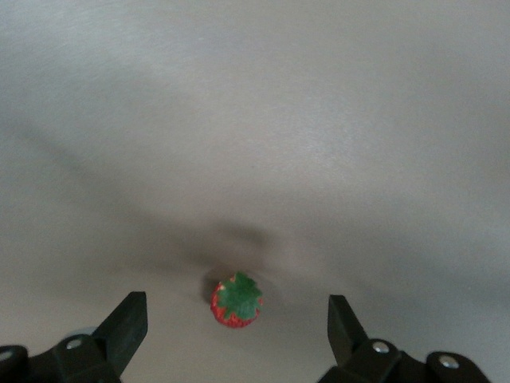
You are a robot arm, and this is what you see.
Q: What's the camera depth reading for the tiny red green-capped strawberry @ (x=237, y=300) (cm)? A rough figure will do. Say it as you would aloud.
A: Eighteen centimetres.
